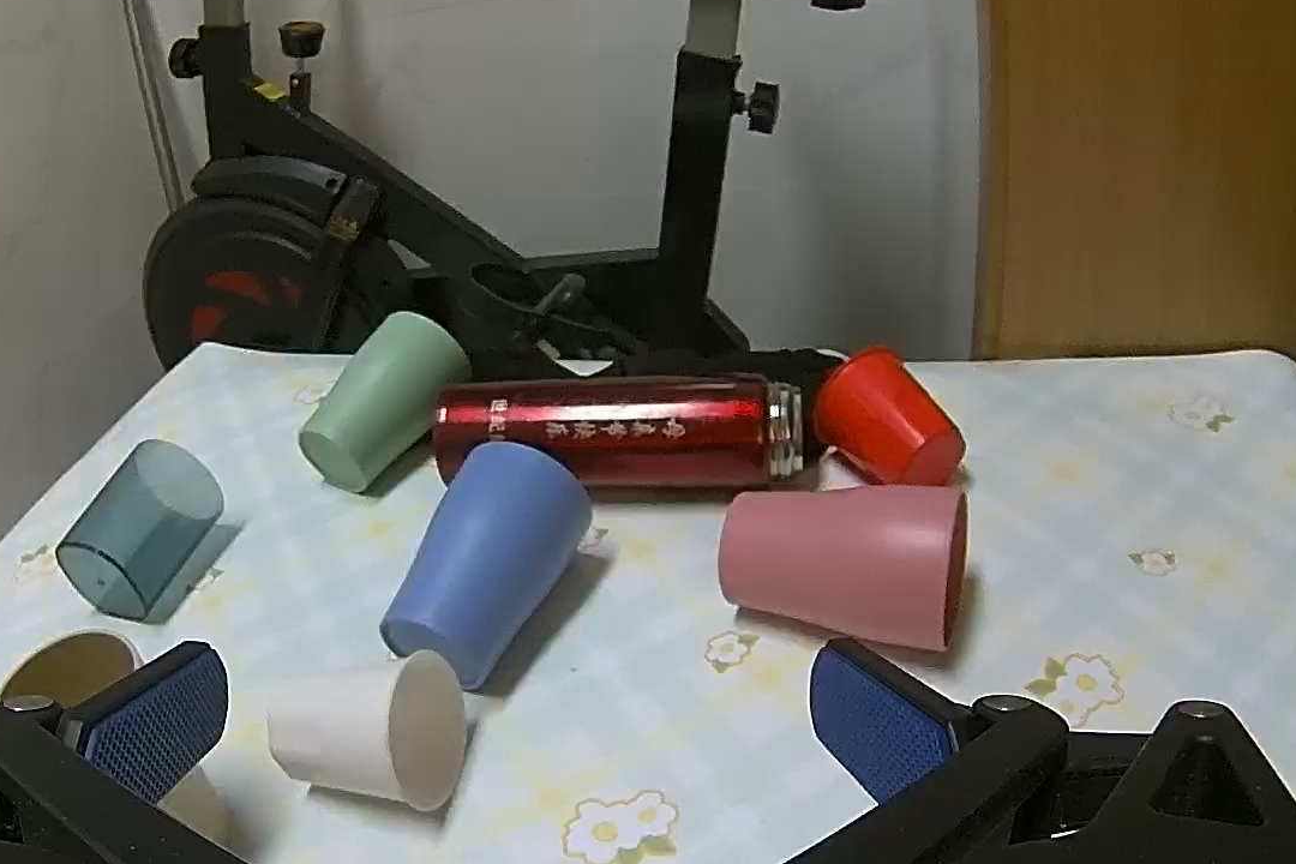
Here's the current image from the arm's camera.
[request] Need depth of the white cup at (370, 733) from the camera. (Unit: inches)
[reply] ~12.7 inches
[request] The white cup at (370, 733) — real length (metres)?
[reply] ~0.081 metres
